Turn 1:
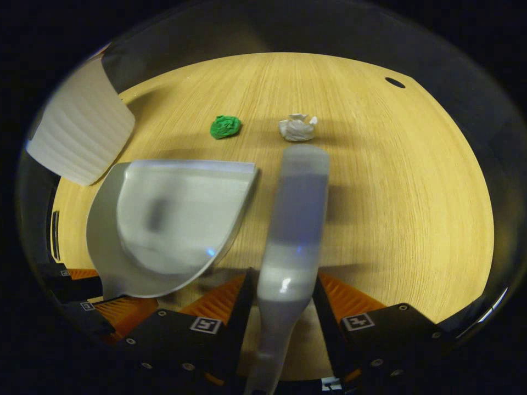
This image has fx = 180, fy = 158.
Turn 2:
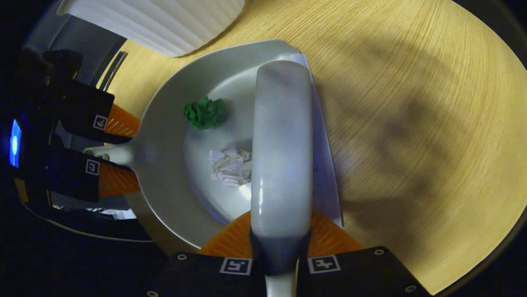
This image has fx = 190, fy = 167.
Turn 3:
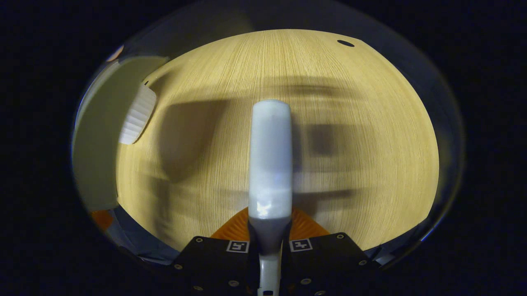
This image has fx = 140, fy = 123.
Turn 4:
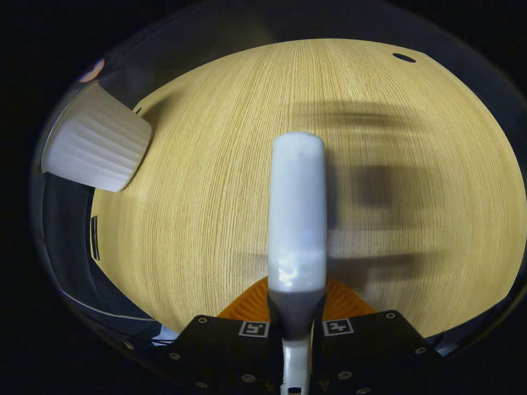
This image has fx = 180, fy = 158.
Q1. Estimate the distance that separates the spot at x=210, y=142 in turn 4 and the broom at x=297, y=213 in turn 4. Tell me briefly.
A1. Roughly 16.8 cm in a straight line.

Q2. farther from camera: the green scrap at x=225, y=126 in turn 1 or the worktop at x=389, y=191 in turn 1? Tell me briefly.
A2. I think the green scrap.

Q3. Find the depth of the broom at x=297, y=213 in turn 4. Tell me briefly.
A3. I'd estimate 9.9 cm.

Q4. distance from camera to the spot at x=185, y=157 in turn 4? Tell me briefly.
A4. It's about 22.3 cm away.

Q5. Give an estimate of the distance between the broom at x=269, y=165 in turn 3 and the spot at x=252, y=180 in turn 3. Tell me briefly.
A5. About 2.0 cm, straight-line.

